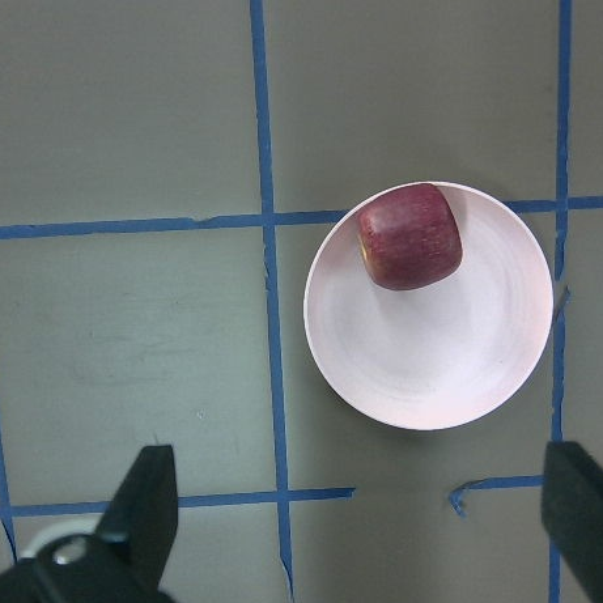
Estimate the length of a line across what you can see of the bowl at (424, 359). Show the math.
True size ≈ 19.6 cm
Edges: (305, 328), (551, 285)
Size in pixels = sqrt((551 - 305)^2 + (328 - 285)^2) = 250 px
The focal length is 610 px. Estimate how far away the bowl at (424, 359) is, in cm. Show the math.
Distance = focal length * true size / size in pixels = 610 * 19.6 / 250 = 47.8 cm
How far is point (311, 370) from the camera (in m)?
0.513
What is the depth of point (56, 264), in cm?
49.4
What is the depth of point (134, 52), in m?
0.471
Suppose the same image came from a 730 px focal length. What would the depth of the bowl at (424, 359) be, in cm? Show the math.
Distance = focal length * true size / size in pixels = 730 * 19.6 / 250 = 57.2 cm
